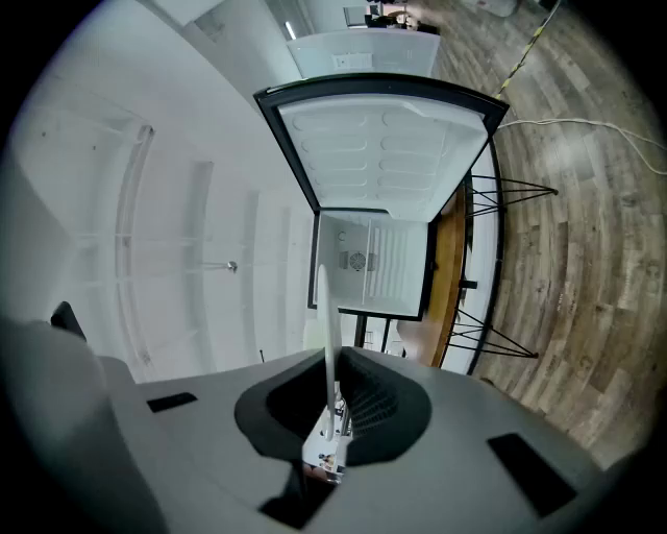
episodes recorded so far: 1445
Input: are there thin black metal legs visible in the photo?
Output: yes, there are some thin black wire-style legs above the floor.
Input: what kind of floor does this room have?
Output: it has a wood-look plank floor in brownish grey tones.
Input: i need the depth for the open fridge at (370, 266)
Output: 874 millimeters.
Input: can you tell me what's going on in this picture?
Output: it's a sideways wide-angle view from a gripper in a white-walled room, with a thin white object in front of it and a small black-framed appliance standing open with a white interior.
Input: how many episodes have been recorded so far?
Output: 1445 episodes
